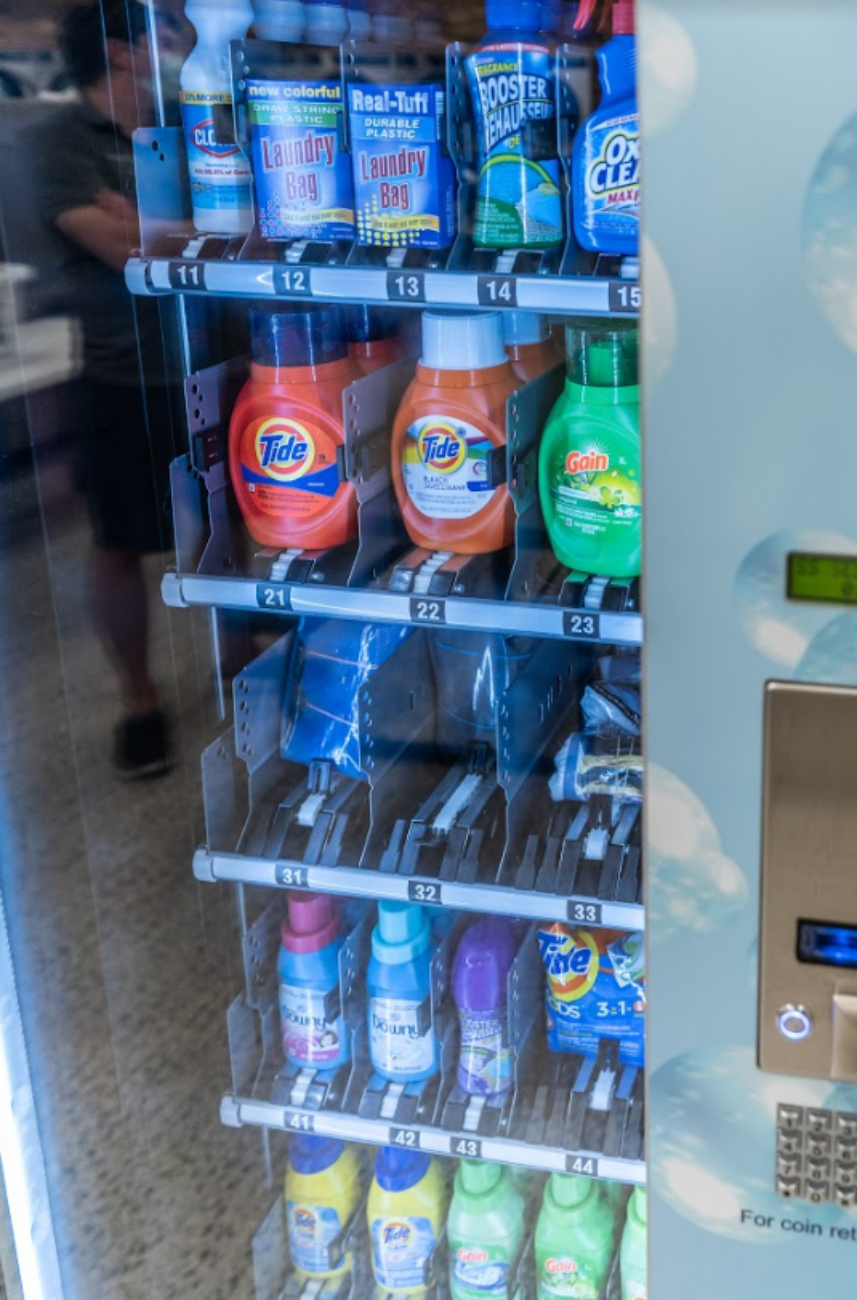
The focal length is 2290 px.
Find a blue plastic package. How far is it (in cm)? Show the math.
Pixel: (300, 160)
Edges: (287, 82), (313, 237)
Apparent span = √((313 - 287)² + (237 - 82)²) = 157 px
Real span ≈ 14.5 cm
Depth = focal length · real span / apparent span = 2290 · 14.5 / 157 = 211.5 cm
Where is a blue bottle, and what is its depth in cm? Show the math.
Pixel: (401, 995)
Edges: (399, 903), (404, 1083)
Apparent span = √((404 - 399)² + (1083 - 903)²) = 180 px
Real span ≈ 18.4 cm
Depth = focal length · real span / apparent span = 2290 · 18.4 / 180 = 234.1 cm
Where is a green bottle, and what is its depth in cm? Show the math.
Pixel: (593, 455)
Edges: (590, 570), (599, 324)
Apparent span = √((599 - 590)² + (570 - 324)²) = 246 px
Real span ≈ 22.6 cm
Depth = focal length · real span / apparent span = 2290 · 22.6 / 246 = 210.4 cm
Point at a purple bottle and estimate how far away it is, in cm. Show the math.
Pixel: (484, 1004)
Edges: (482, 1095), (489, 918)
Apparent span = √((489 - 482)² + (1095 - 918)²) = 177 px
Real span ≈ 18.1 cm
Depth = focal length · real span / apparent span = 2290 · 18.1 / 177 = 234.2 cm
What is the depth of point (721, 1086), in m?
1.72
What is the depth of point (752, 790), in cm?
164.5
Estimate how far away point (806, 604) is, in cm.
160.7
